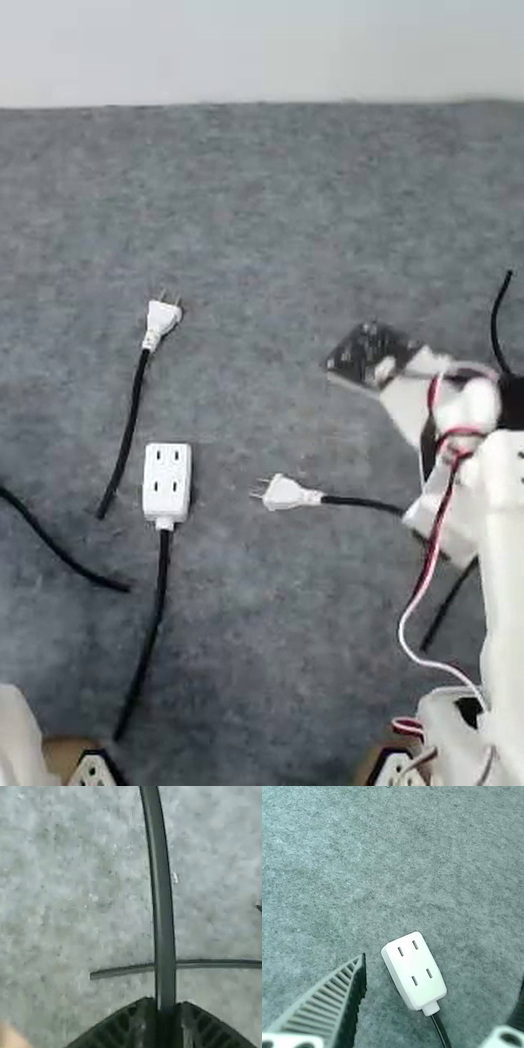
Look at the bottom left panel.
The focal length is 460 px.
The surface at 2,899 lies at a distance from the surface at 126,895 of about 2.0 inches.
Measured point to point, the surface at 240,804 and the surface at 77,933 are 3.4 inches apart.
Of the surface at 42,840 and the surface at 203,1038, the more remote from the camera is the surface at 42,840.
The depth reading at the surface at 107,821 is 7.2 inches.
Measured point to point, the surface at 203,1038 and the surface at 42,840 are 4.4 inches apart.
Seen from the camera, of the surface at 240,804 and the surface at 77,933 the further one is the surface at 77,933.
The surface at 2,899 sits 7.9 inches from the camera.
